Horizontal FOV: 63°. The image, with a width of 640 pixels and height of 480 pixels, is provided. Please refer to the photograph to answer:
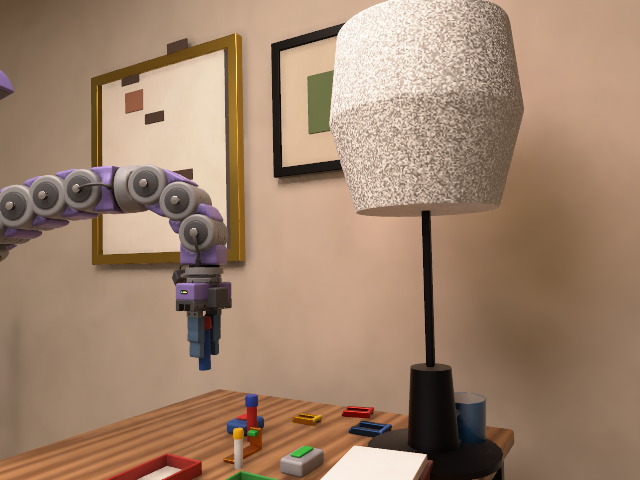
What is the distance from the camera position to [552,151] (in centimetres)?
126.4

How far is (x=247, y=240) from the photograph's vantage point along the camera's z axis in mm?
1735

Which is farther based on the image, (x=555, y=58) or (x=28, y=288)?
(x=28, y=288)

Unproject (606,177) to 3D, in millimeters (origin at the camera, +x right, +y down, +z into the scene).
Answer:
(659, -144, 1205)

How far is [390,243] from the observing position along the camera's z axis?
1474 mm

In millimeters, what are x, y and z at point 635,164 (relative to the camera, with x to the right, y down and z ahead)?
(708, -169, 1176)

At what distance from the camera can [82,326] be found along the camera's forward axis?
216.5 cm

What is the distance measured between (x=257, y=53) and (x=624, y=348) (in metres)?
1.357

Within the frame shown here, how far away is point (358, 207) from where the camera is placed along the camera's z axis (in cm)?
101.5

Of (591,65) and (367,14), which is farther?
(591,65)

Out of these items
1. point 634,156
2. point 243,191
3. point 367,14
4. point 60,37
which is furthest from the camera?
point 60,37

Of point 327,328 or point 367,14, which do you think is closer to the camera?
point 367,14

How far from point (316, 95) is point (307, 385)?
2.892 feet

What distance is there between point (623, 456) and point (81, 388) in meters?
1.937

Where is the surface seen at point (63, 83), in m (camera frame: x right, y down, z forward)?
(-1.112, -0.679, 2.272)

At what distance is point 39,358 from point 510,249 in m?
2.049

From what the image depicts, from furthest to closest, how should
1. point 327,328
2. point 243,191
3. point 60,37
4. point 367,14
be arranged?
1. point 60,37
2. point 243,191
3. point 327,328
4. point 367,14

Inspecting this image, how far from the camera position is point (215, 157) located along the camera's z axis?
5.859 ft

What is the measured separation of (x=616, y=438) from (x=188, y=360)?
132.1 centimetres

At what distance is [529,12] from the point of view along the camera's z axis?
129.9cm

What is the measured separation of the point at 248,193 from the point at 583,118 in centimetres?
100.3

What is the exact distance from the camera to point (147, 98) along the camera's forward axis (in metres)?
1.966

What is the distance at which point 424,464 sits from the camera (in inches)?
35.59
